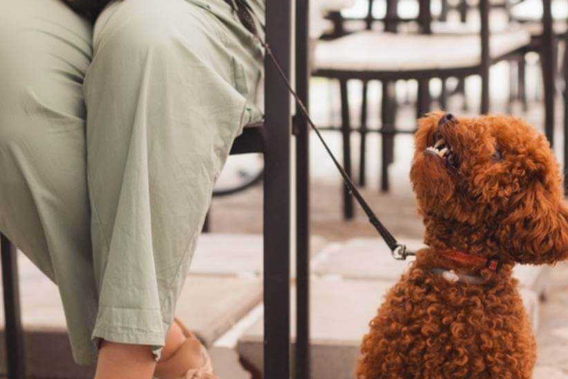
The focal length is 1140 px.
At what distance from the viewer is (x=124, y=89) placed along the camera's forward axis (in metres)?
1.60

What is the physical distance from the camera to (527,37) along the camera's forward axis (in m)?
3.84

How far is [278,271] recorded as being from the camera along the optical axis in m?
1.78

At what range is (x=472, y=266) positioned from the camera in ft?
5.28

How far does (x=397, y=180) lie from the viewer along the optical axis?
5292mm

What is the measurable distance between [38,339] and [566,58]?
2.84 m

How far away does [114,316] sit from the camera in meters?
1.57

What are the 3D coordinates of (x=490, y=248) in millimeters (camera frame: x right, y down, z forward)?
(289, 82, 1588)

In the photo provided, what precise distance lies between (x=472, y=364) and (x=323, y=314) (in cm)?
105

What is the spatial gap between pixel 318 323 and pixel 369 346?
0.89 meters

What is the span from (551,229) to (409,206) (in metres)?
3.04

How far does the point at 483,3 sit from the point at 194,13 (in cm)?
170

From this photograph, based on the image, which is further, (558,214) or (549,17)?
(549,17)

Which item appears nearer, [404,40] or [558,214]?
[558,214]

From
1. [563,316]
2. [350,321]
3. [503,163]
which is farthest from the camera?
[563,316]

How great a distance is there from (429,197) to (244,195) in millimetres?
3461

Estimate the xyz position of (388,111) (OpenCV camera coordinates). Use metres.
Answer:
(0.44, -0.33, 4.85)

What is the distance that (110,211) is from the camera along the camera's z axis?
161 centimetres

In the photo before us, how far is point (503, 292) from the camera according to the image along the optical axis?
1.63 metres

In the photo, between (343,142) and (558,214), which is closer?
(558,214)

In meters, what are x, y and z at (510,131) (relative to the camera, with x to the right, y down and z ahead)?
(0.31, -0.08, 1.56)

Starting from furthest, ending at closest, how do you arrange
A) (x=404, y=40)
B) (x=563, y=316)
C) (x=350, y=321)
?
(x=404, y=40)
(x=563, y=316)
(x=350, y=321)

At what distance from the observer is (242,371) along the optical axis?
2460 mm
